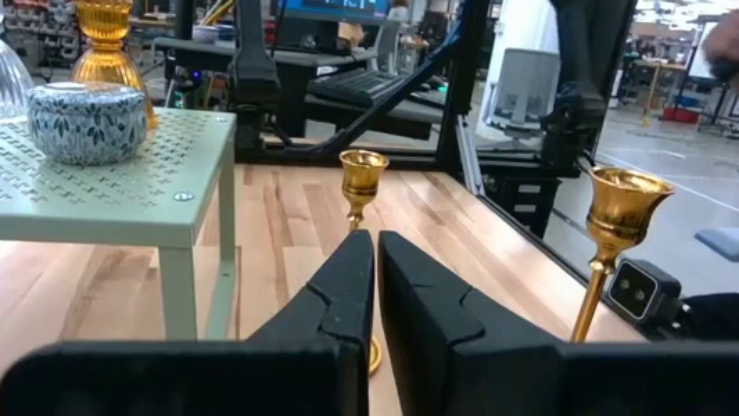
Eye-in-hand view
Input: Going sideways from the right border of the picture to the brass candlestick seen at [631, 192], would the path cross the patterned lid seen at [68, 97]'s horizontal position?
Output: no
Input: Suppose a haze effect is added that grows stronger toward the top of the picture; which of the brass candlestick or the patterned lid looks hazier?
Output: the patterned lid
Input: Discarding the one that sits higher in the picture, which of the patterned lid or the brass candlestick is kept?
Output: the brass candlestick
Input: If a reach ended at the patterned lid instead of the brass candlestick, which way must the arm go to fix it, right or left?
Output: right
